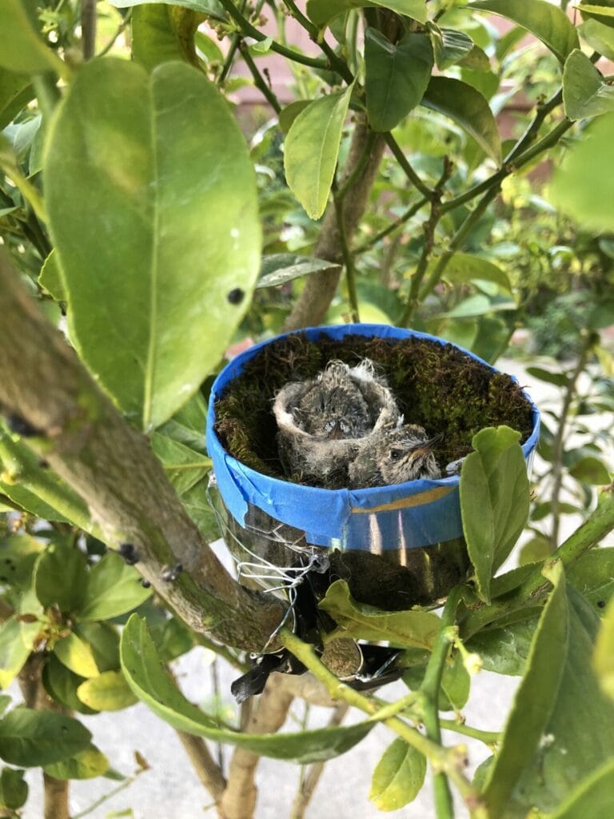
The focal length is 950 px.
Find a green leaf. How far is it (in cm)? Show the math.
Pixel: (156, 225)
Opposite edges: (136, 65), (162, 421)
Span in pixels = √((162 − 136)² + (421 − 65)²) = 357 px
Actual span ≈ 9.1 cm
Distance from the camera = focal length × actual span / span in pixels = 950 × 9.1 / 357 = 24.2 cm
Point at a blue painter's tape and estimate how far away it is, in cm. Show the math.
Pixel: (346, 506)
Opposite edges: (209, 445), (528, 467)
Span in pixels = √((528 − 209)² + (467 − 445)²) = 320 px
Actual span ≈ 10.4 cm
Distance from the camera = focal length × actual span / span in pixels = 950 × 10.4 / 320 = 30.9 cm
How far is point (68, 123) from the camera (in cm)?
23.0
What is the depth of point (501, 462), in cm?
29.0
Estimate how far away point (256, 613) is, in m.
0.30
